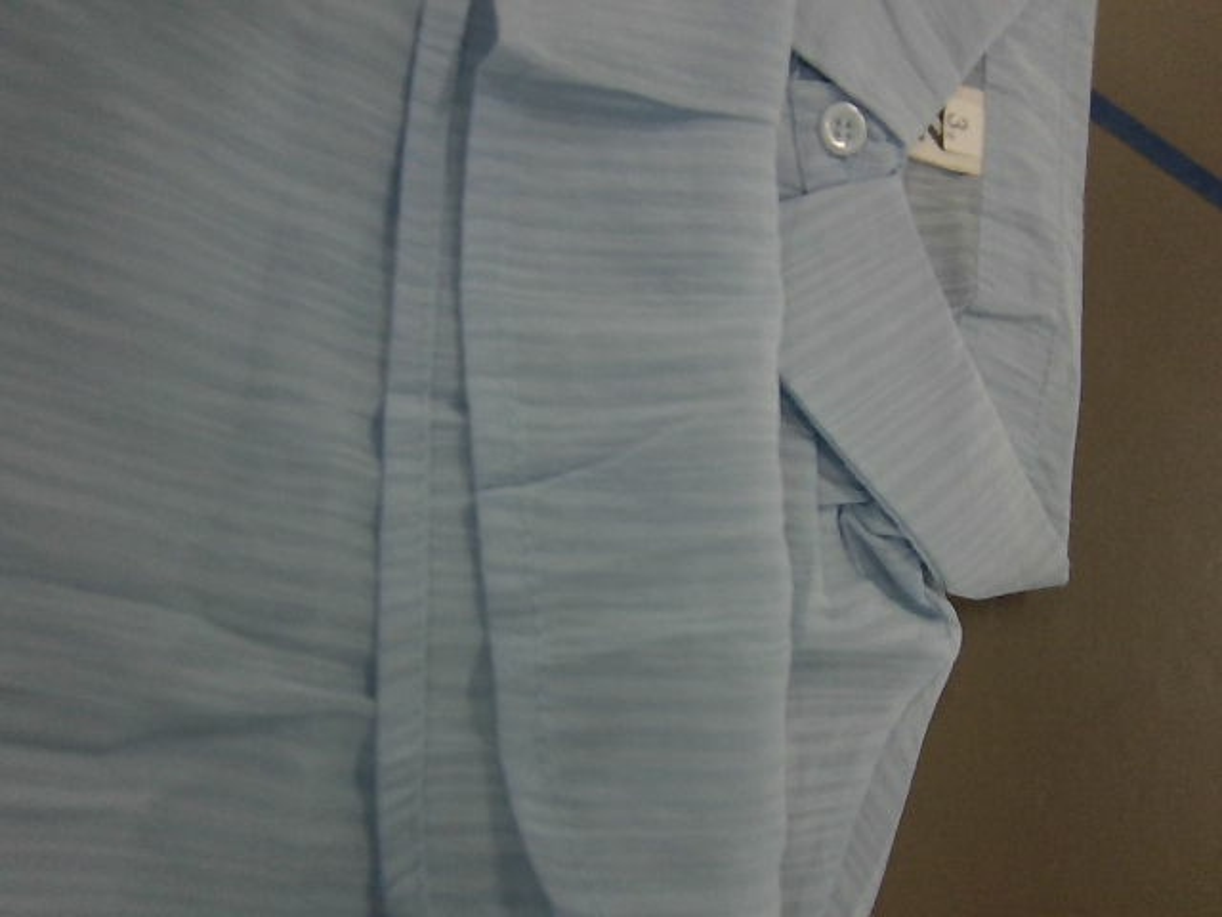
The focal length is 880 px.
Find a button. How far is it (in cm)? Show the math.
Pixel: (842, 128)
Edge pixels: (842, 102), (842, 155)
Size in the image = 155 - 102 = 53 px
Real size: about 1.3 cm
Depth = focal length * real size / size in the image = 880 * 1.3 / 53 = 21.6 cm
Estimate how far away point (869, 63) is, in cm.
21.3
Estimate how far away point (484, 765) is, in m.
0.155
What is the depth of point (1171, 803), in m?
0.235
